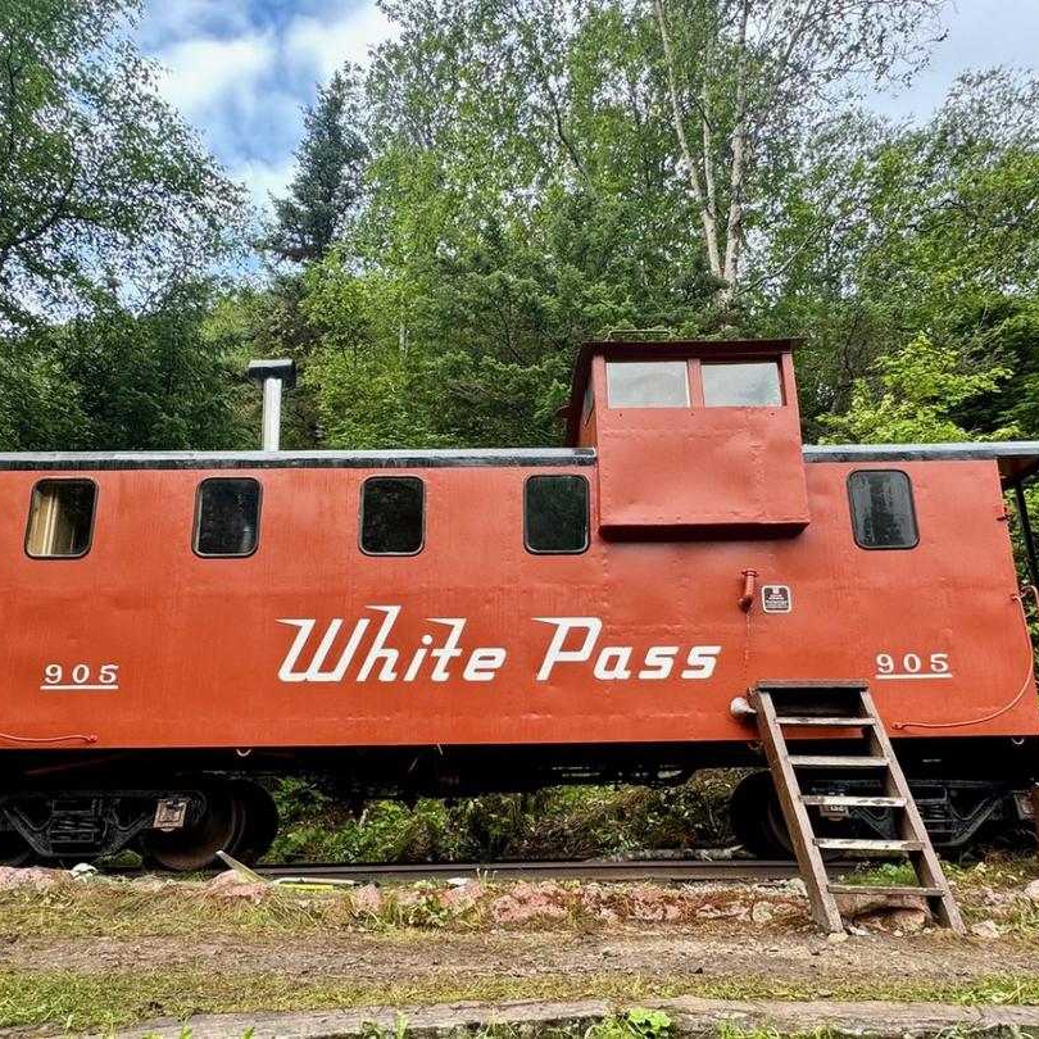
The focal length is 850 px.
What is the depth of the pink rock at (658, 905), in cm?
478.1
